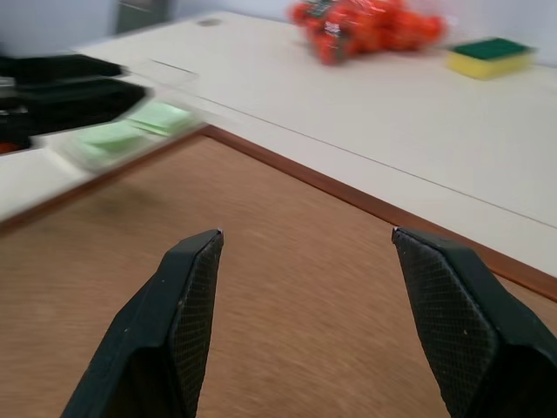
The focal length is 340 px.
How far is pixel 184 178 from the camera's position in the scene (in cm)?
28.6

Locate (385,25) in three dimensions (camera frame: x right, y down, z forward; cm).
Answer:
(17.2, -28.4, 52.6)

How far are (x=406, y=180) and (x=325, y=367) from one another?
18.9 cm

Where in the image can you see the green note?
(130, 128)

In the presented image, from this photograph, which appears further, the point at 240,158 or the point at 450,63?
the point at 450,63

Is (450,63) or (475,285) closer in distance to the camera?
(475,285)

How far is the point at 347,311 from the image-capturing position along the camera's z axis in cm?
18.7

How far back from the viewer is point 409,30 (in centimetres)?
52.1

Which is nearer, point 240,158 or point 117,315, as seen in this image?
point 117,315

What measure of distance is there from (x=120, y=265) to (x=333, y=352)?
0.453ft

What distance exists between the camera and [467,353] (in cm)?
6.4

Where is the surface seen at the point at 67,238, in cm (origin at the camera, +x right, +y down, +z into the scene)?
(-14.2, 2.0, 23.4)

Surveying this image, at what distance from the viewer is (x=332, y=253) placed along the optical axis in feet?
0.72

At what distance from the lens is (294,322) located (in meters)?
0.18

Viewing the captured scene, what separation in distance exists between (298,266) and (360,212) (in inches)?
2.74

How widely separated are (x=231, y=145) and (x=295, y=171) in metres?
0.07

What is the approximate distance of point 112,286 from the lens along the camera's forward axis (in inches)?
7.95

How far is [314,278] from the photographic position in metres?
0.20
